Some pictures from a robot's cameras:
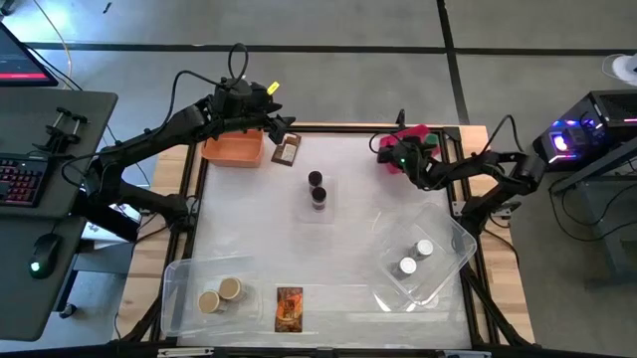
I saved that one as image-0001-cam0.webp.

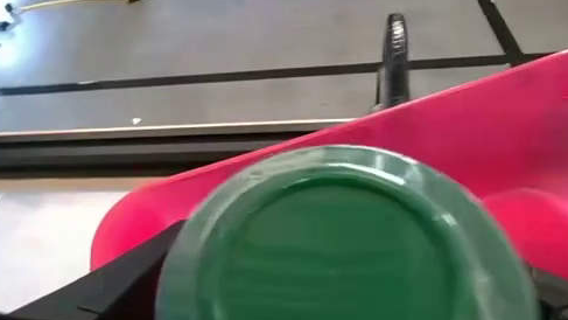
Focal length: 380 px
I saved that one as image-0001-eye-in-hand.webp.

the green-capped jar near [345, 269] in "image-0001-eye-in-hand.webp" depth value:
3 inches
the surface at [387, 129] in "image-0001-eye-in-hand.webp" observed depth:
5 inches
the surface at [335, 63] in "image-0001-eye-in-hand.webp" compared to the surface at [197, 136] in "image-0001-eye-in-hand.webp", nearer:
the surface at [197, 136] in "image-0001-eye-in-hand.webp"
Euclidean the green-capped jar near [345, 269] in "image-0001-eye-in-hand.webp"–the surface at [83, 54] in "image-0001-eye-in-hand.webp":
97 inches
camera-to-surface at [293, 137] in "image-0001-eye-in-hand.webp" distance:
8 inches
